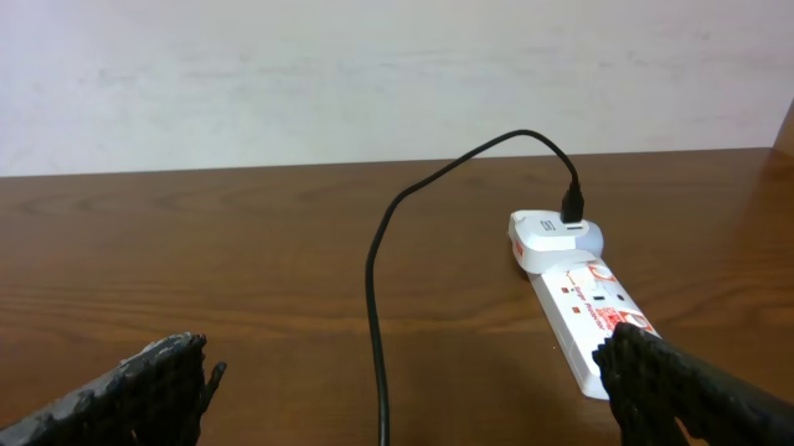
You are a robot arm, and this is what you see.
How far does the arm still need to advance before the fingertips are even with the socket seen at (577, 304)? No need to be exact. The approach depth from the fingertips to the socket seen at (577, 304) is about 0.18 m.
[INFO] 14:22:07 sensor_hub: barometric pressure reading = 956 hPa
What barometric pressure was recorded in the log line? 956 hPa
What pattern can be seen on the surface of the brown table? The table has a streaky wood-grain pattern.
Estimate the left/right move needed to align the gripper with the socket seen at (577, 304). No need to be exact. Relative to the jaws, the side-to-side position of the socket seen at (577, 304) is 0.14 m to the right.
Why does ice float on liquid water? Ice floats because it is less dense than liquid water.
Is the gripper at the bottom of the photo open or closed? It is open
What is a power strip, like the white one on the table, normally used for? Supplying electricity to plugged-in devices
